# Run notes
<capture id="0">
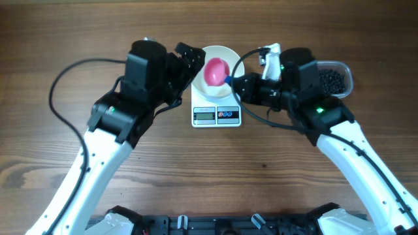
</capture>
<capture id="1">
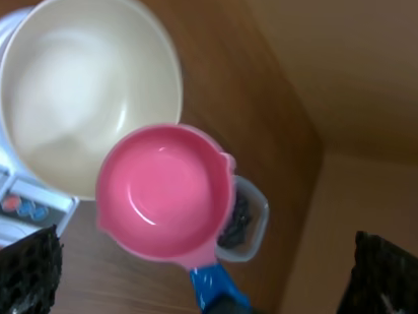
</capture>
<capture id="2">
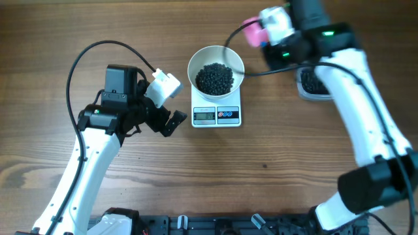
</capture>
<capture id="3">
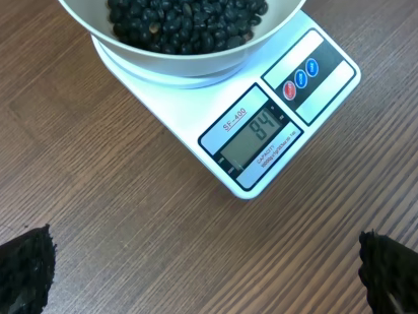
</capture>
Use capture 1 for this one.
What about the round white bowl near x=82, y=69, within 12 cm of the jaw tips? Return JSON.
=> {"estimate": false}
